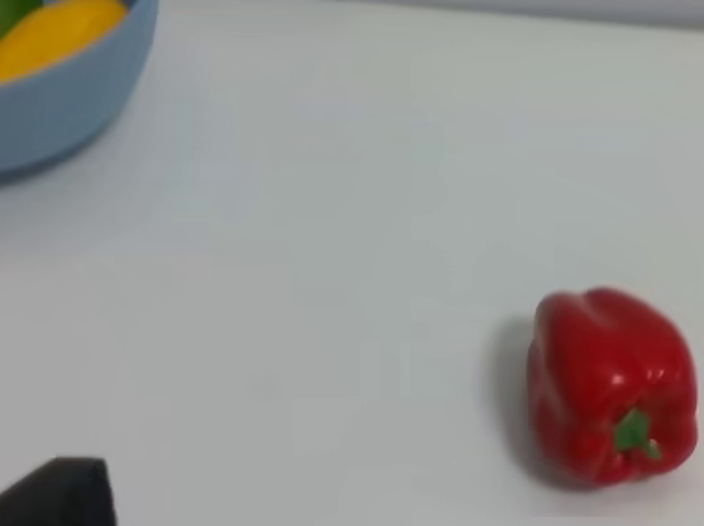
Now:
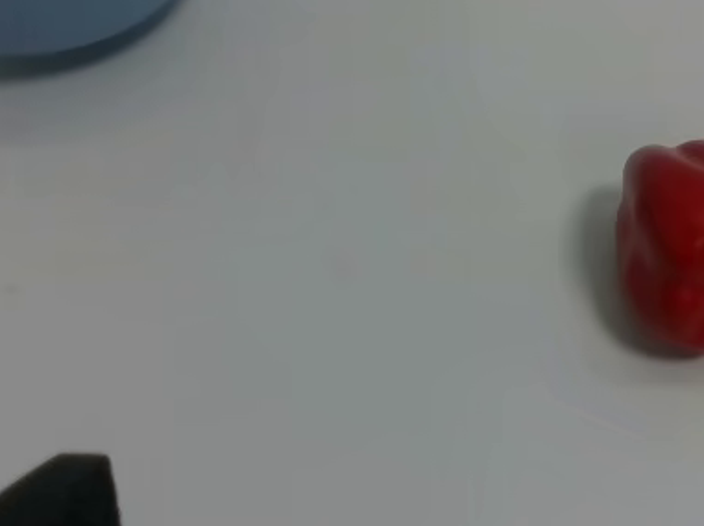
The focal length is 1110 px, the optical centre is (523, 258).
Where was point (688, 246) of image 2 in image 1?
[591, 398]
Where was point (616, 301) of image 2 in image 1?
[525, 435]
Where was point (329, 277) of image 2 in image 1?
[256, 407]
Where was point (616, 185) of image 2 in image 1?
[528, 320]
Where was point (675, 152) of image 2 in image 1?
[582, 301]
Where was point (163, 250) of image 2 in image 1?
[95, 376]
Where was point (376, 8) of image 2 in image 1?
[307, 131]
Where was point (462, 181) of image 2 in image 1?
[385, 311]
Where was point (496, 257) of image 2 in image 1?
[415, 388]
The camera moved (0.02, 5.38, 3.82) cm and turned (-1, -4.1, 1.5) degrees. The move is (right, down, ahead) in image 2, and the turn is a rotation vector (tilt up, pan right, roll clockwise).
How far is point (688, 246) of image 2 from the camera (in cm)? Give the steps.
In image 1: (591, 398)
Lens distortion: small
With the camera's turn undone = (591, 398) rotated by (1, 4.1, -1.5) degrees = (674, 376)
Shift in y = 376 - 246 = 130 px
Pixels from centre = 376 - 258 = 118 px
Depth = (focal length * move down - pixels from centre * move ahead) / shift = (1110 * 5.38 - 118 * 3.82) / 130 = (5971.8 - 450.76) / 130 = 5521.04 / 130 = 42.5 cm
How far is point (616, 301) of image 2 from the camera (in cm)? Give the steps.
In image 1: (525, 435)
Lens distortion: small
With the camera's turn undone = (525, 435) rotated by (1, 4.1, -1.5) degrees = (609, 415)
Shift in y = 415 - 301 = 114 px
Pixels from centre = 415 - 258 = 157 px
Depth = (focal length * move down - pixels from centre * move ahead) / shift = (1110 * 5.38 - 157 * 3.82) / 114 = (5971.8 - 599.74) / 114 = 5372.06 / 114 = 47.1 cm
